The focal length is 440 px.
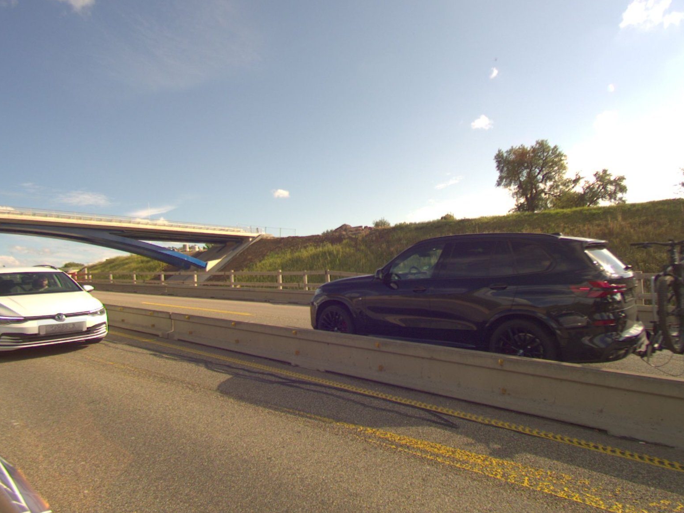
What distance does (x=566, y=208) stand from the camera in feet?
186

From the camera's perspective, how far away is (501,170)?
71406 millimetres

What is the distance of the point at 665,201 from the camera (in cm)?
4298

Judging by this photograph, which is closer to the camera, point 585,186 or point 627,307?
point 627,307

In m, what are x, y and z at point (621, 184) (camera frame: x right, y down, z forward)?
(35.15, -8.78, 54.28)

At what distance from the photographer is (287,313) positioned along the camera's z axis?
13.6 metres

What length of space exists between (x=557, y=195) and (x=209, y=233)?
2265 inches

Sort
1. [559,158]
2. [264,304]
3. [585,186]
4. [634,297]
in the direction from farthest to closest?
[559,158], [585,186], [264,304], [634,297]

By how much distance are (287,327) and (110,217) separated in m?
63.3

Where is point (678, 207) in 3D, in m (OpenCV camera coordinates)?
(32.43, -4.64, 41.54)

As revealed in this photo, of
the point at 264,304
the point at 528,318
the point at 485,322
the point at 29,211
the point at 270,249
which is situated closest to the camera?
the point at 528,318

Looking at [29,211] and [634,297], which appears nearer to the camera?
[634,297]

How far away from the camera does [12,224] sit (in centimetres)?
5694

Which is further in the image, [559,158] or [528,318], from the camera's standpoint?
[559,158]

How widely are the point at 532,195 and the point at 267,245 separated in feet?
148

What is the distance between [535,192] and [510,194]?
4.17 m

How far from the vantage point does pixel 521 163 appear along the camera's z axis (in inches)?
2457

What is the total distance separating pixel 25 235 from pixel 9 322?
221ft

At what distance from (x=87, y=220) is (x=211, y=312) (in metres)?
58.1

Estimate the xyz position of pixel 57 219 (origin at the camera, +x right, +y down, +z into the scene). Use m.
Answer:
(-37.84, -4.85, 60.29)

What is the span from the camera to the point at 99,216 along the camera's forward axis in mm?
63536

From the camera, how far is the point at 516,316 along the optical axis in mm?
5019

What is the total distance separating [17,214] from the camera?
185ft
